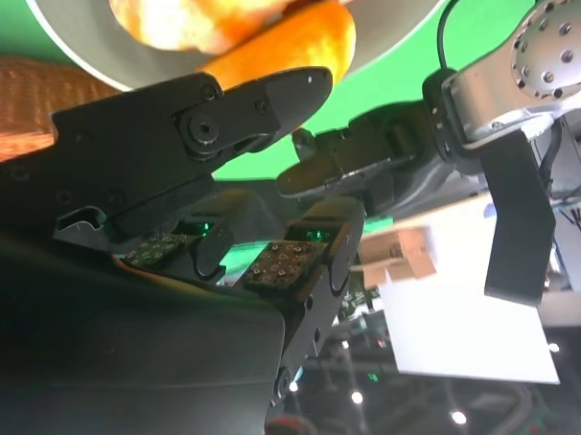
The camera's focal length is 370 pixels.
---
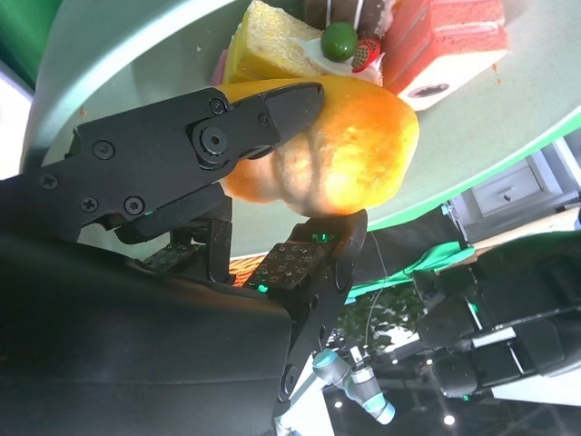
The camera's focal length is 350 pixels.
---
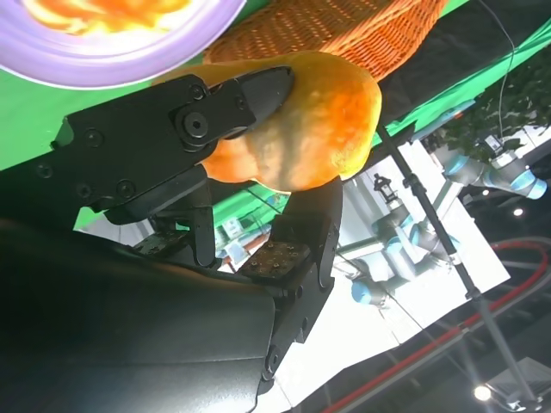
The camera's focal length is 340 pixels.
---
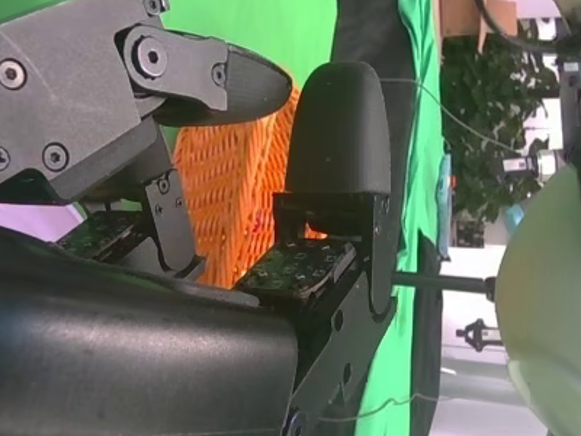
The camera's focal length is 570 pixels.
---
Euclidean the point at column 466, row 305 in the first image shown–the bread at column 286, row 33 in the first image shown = 2.49m
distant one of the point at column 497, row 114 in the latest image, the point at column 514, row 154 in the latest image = The point at column 497, row 114 in the latest image
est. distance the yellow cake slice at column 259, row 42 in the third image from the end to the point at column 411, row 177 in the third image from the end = 0.12m
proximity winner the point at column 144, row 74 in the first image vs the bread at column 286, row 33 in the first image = The bread at column 286, row 33 in the first image
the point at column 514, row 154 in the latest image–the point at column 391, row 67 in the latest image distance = 0.37m
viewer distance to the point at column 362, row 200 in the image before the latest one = 1.77m
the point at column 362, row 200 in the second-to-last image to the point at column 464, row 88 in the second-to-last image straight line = 0.80m
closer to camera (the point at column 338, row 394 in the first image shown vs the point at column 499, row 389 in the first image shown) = The point at column 499, row 389 in the first image shown
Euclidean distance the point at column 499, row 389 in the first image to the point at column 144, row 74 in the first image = 5.18m
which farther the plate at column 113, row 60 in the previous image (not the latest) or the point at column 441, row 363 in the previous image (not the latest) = The point at column 441, row 363 in the previous image (not the latest)
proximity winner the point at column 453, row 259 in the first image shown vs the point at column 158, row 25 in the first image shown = The point at column 158, row 25 in the first image shown
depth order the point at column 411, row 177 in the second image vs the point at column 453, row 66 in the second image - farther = The point at column 411, row 177 in the second image
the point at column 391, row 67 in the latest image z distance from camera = 1.18m
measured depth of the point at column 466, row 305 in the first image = 2.32m
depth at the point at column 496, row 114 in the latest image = 4.42m
